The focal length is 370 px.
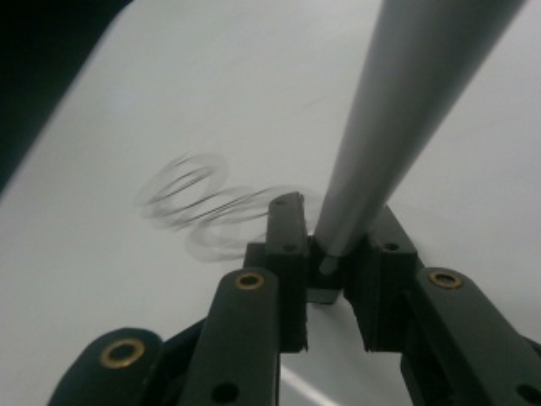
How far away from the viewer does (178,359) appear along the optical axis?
0.065 metres

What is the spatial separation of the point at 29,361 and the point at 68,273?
0.044 m

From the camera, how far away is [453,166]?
111 mm

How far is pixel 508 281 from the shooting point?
92 millimetres

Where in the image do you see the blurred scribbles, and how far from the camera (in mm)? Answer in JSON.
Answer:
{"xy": [195, 198], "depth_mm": 167}

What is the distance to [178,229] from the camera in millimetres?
166

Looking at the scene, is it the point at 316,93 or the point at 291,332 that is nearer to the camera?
the point at 291,332

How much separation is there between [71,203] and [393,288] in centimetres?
20.4

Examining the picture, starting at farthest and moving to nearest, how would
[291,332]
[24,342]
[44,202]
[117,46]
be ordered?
[117,46] → [44,202] → [24,342] → [291,332]

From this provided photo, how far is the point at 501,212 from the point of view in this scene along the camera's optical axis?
9.9 cm

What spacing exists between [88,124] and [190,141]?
4.08 inches

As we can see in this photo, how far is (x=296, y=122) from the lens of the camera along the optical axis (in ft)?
0.500

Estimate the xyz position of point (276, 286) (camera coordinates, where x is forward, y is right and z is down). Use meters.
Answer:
(0.070, 0.001, 0.016)

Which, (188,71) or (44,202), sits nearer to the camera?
(188,71)

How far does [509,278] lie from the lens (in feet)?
0.302

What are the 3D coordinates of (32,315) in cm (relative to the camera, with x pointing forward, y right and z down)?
(19.8, -12.3, 5.9)

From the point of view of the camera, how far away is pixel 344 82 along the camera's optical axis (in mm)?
147

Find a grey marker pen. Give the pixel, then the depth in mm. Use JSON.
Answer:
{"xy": [391, 127], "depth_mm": 48}

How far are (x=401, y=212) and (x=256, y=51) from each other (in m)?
0.115
